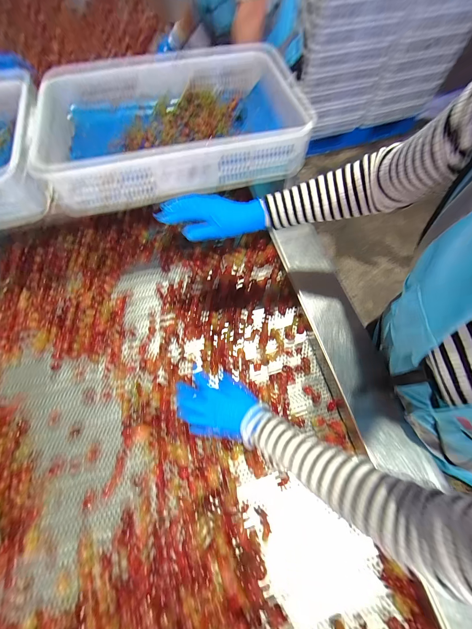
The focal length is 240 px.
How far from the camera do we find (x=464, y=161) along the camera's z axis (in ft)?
0.745

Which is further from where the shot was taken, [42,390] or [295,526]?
[42,390]

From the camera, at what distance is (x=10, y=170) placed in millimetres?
494

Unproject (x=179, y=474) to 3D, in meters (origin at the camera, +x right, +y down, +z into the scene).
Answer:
(-0.114, 0.323, 0.490)

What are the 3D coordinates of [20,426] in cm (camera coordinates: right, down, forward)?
(-47.0, 24.6, 53.0)

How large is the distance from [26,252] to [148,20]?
1.597m

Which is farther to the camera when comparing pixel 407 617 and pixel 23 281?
pixel 23 281

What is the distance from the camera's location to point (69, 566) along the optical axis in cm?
43.6

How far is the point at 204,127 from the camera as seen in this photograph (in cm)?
66.1

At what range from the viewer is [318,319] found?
22.69 inches

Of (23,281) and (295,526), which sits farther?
(23,281)

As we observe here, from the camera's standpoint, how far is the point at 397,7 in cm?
148.2

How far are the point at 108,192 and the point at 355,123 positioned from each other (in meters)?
2.539

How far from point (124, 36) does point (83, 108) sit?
1.319 meters

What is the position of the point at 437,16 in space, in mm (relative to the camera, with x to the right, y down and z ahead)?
(1323, -1961, 1597)

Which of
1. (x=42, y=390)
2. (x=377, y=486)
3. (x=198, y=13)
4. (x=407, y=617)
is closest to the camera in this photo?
(x=377, y=486)

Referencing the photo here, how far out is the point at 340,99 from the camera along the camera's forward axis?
1897 millimetres

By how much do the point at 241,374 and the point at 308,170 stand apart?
2314 mm

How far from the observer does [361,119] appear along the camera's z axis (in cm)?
213.5

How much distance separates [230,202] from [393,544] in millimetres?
544

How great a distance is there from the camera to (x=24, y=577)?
42.5cm

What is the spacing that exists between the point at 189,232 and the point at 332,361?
420 mm

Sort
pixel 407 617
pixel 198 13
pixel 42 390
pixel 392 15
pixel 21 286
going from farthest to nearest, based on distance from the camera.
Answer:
pixel 392 15
pixel 198 13
pixel 21 286
pixel 42 390
pixel 407 617
